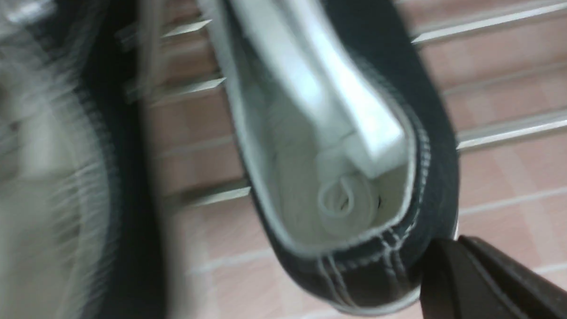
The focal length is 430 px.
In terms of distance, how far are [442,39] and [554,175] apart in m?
0.111

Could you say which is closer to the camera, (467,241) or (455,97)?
(467,241)

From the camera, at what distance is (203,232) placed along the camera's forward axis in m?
0.256

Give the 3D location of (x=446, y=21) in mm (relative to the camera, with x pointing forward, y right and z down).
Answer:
(291, 111, -93)

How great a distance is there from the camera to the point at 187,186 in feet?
0.880

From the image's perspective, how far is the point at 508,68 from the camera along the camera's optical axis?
273mm

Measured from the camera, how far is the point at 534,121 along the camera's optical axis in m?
0.257

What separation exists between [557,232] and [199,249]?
0.658ft

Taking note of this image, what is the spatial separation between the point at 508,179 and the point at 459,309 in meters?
0.186

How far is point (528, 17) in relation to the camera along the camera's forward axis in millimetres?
285

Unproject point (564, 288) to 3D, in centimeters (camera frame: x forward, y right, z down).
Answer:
(22.0, 14.6, 6.7)

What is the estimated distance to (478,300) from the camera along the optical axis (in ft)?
0.288

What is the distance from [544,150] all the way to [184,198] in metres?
0.217

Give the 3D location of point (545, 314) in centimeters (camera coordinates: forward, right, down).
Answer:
(8.1, 5.0, 3.0)

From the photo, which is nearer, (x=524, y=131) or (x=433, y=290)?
(x=433, y=290)

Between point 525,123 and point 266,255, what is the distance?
0.174 meters

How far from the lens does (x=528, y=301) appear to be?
0.087m

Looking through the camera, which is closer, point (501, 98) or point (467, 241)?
point (467, 241)

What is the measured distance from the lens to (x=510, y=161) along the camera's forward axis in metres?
0.249

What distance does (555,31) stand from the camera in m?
0.279

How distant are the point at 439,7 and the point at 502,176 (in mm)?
126
